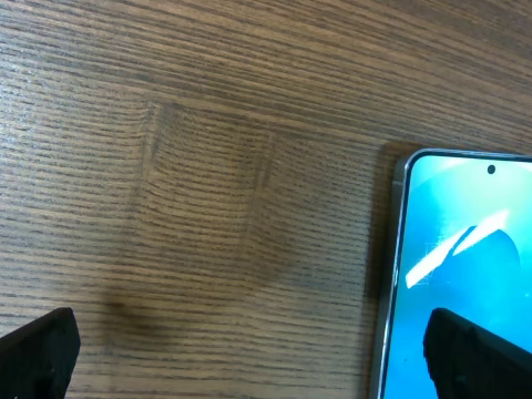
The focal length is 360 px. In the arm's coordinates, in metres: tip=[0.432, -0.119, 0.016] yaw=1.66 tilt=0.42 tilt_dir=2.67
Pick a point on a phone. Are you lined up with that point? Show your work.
Phone: pixel (478, 200)
Going straight down, the gripper lands at: (234, 292)
Offset right in the image ≈ 0.089 m
Offset up in the image ≈ 0.031 m
Image right, in the arm's axes = (cos(yaw), sin(yaw)) = (cos(1.66), sin(1.66)) = (-0.089, 0.996)
Image up, in the arm's axes = (-sin(yaw), cos(yaw)) = (-0.996, -0.089)
Move = offset right × image right + offset up × image up = 0.089 × (-0.089, 0.996) + 0.031 × (-0.996, -0.089) = (-0.039, 0.086) m
Target = tip + move = (0.432, -0.119) + (-0.039, 0.086) = (0.393, -0.033) m
Length of the move = √((-0.039)² + 0.086²) = 0.094 m
Lined up (within 0.02 m)? 0.094 ≥ 0.02, so no
